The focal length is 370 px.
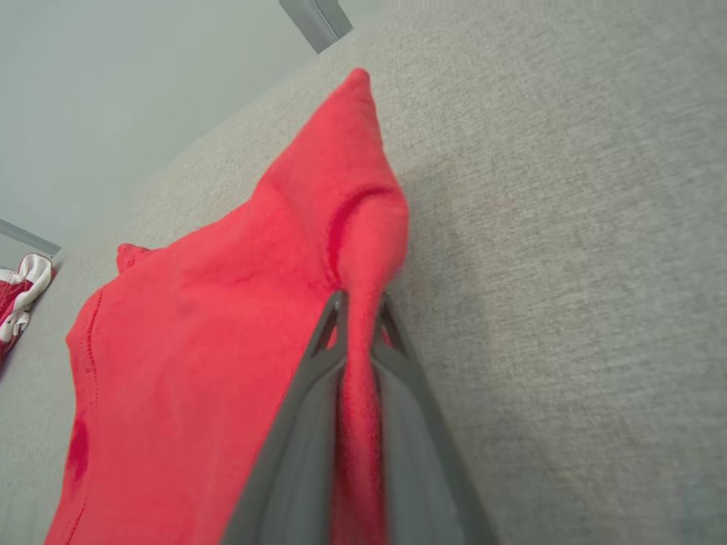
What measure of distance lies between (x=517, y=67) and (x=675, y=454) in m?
0.161

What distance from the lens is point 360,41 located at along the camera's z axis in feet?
0.936

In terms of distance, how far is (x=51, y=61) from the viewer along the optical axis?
0.602m

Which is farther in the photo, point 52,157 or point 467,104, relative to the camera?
point 52,157

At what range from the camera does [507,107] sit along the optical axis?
165mm

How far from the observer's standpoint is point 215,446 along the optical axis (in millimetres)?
124

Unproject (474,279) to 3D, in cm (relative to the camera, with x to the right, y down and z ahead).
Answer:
(4.0, 0.3, 13.8)

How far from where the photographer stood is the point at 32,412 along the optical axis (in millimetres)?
309

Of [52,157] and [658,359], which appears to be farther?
[52,157]

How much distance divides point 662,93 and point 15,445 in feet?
1.640

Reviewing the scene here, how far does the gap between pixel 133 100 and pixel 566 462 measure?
837 millimetres

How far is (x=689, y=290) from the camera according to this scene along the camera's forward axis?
0.104 m

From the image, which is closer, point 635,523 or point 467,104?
point 635,523

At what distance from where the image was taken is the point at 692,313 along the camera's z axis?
102mm

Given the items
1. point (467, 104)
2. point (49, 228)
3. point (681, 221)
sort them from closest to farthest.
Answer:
point (681, 221) → point (467, 104) → point (49, 228)

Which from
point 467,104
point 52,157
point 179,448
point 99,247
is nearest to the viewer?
point 179,448

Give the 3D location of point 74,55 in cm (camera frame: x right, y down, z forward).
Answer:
(-49.3, -37.2, 59.8)

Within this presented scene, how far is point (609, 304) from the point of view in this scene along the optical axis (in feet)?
0.370

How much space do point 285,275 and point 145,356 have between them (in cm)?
8.3

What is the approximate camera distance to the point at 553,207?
0.134 m

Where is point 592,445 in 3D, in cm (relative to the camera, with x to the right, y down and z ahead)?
(6.2, 4.7, 10.2)

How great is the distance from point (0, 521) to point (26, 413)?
86 millimetres

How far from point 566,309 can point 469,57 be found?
0.477 feet
